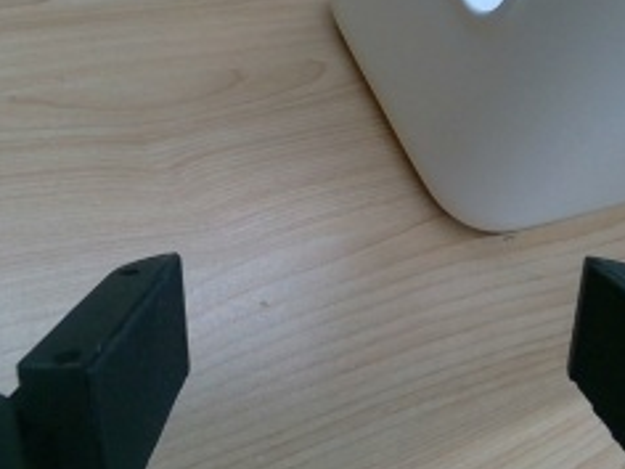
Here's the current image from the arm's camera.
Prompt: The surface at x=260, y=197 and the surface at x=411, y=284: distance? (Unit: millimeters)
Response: The vector from the surface at x=260, y=197 to the surface at x=411, y=284 has a length of 72mm.

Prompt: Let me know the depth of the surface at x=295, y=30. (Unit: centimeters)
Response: Relative to the camera, the surface at x=295, y=30 sits at a depth of 30cm.

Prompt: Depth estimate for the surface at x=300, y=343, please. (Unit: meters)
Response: The range from the camera to the surface at x=300, y=343 is 0.21m.

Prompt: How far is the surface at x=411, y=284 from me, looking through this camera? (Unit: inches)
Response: The z-distance from the camera to the surface at x=411, y=284 is 9in.

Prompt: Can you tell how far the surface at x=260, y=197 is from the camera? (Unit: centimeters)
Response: The surface at x=260, y=197 lies at roughly 24cm from the camera.

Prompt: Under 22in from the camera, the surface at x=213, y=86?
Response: yes

